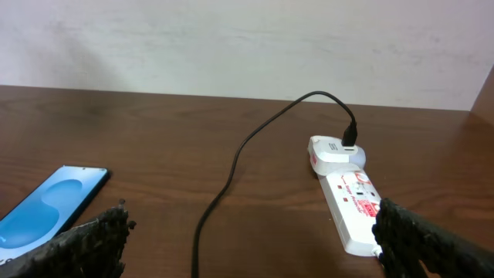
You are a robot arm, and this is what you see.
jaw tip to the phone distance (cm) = 29.7
